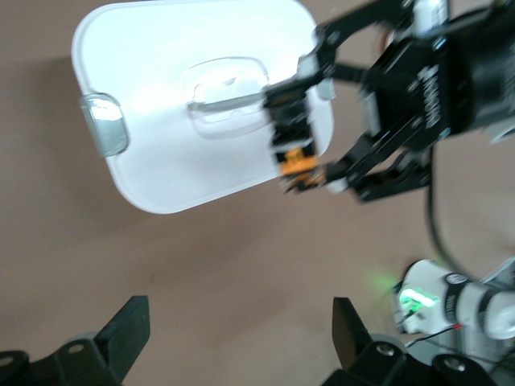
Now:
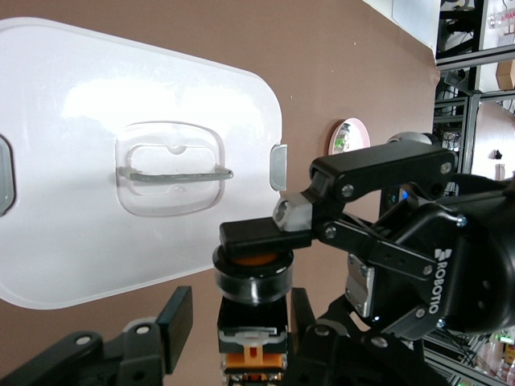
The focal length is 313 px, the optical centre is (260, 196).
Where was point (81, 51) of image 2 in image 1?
[141, 19]
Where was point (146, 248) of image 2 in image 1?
[224, 164]
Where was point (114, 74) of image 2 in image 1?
[168, 30]
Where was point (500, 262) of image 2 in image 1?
[467, 65]
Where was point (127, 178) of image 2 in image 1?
[196, 111]
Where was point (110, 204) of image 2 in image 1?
[189, 133]
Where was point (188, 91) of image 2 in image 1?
[227, 29]
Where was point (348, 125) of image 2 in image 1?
hidden
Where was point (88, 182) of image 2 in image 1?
[171, 118]
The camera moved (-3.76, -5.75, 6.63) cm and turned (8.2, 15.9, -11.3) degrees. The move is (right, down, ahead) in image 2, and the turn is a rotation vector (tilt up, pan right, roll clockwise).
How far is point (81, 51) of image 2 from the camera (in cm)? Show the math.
Match in image 1: (141, 19)
Lens distortion: small
Corrected for the turn = (141, 19) rotated by (-8.2, -15.9, 11.3) degrees = (80, 25)
Disparity in y = 25 - 51 = -26 px
Pixels from centre = 25 - 196 = -171 px
Depth = (focal length · move down - pixels from centre · move ahead) / disparity = (313 · (-5.75) - (-171) · 6.63) / (-26) = (-1799.75 - (-1133.73)) / (-26) = -666.02 / (-26) = 25.6 cm
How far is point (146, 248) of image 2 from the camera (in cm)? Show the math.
Match in image 1: (224, 164)
Lens distortion: small
Corrected for the turn = (224, 164) rotated by (-8.2, -15.9, 11.3) degrees = (135, 192)
Disparity in y = 192 - 248 = -56 px
Pixels from centre = 192 - 196 = -4 px
Depth = (focal length · move down - pixels from centre · move ahead) / disparity = (313 · (-5.75) - (-4) · 6.63) / (-56) = (-1799.75 - (-26.52)) / (-56) = -1773.23 / (-56) = 31.7 cm
